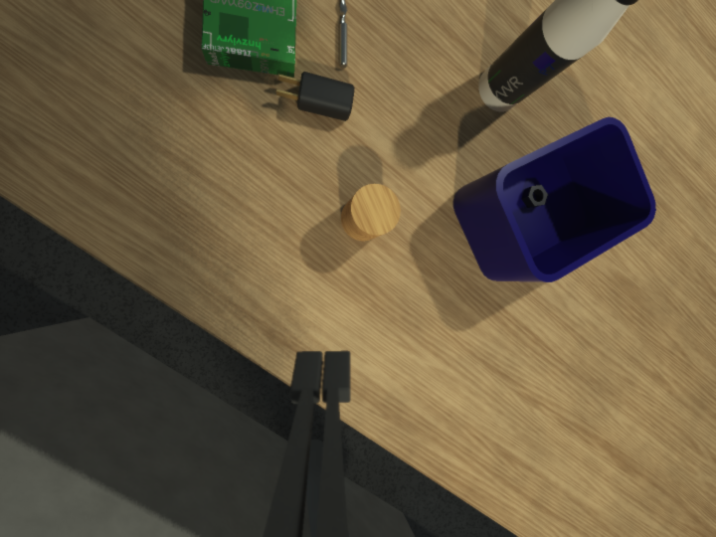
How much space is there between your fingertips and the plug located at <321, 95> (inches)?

8.8

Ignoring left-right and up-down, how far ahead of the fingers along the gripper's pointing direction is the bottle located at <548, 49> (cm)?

20.1

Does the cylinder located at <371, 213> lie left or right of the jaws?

right

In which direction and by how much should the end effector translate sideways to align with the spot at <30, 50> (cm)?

left by 22.1

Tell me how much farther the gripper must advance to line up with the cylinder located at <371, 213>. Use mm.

145

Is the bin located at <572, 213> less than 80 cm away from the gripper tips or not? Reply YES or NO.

YES

